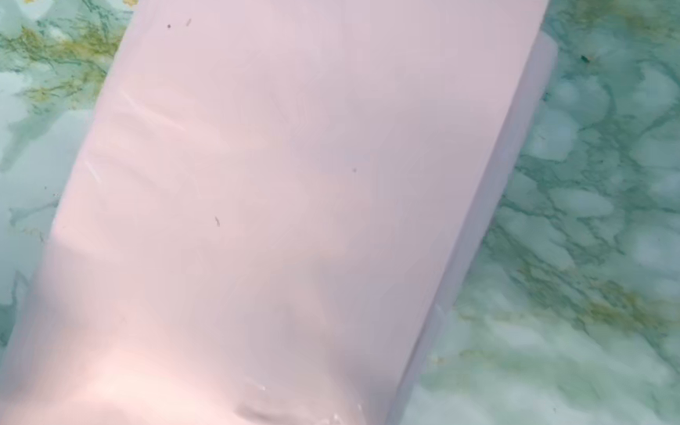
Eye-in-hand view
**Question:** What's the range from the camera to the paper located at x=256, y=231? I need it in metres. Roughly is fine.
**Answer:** ~0.17 metres.

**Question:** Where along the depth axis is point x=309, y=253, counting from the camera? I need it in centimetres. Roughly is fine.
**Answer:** ~16 centimetres.

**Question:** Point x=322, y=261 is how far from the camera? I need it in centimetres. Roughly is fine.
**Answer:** ~16 centimetres.

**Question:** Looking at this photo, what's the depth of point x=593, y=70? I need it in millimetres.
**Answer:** ~261 millimetres.

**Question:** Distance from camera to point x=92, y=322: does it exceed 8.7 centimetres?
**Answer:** Yes.

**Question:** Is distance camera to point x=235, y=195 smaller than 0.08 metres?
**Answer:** No.

